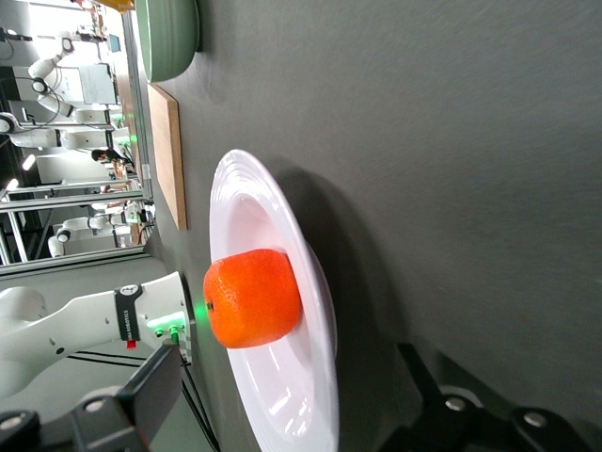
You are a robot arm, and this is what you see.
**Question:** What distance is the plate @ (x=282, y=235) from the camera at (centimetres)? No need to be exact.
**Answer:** The plate @ (x=282, y=235) has a depth from the camera of 17 cm.

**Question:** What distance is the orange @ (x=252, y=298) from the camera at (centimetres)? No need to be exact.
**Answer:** The orange @ (x=252, y=298) has a depth from the camera of 22 cm.

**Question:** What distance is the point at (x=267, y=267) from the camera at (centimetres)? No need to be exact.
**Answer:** The point at (x=267, y=267) has a depth from the camera of 23 cm.

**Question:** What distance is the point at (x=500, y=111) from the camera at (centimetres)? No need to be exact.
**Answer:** The point at (x=500, y=111) has a depth from the camera of 10 cm.

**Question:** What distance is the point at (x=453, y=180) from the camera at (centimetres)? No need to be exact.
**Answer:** The point at (x=453, y=180) has a depth from the camera of 12 cm.

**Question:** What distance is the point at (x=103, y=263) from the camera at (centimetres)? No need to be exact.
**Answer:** The point at (x=103, y=263) has a depth from the camera of 132 cm.

